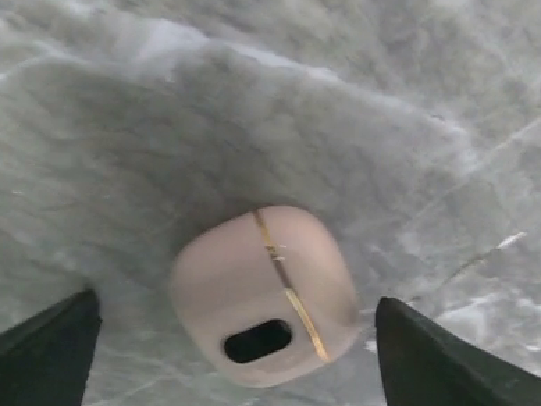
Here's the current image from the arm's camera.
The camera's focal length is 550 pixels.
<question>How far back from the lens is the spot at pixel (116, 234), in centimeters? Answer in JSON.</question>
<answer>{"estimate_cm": 14.0}</answer>
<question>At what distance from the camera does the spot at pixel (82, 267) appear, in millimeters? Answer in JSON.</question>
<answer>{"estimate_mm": 143}</answer>
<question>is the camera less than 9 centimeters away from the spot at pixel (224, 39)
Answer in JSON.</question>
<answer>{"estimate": false}</answer>
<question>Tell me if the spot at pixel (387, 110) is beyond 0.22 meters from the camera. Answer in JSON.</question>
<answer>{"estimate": false}</answer>
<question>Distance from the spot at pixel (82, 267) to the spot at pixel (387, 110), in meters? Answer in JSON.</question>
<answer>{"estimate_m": 0.089}</answer>
